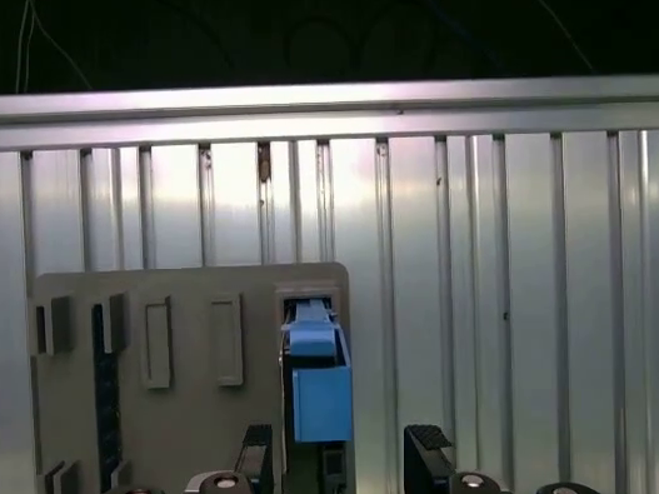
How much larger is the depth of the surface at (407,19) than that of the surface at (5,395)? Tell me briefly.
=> The surface at (407,19) is 0.831 meters farther back.
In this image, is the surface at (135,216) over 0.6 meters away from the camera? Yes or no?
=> no
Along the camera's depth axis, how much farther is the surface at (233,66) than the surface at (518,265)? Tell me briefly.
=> The gap is 0.788 meters.
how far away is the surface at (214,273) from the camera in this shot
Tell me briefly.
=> Depth: 0.323 meters.
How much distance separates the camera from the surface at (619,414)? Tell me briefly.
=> Maybe 0.350 meters.
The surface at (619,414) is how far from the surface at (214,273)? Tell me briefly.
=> I'd say 0.297 meters.
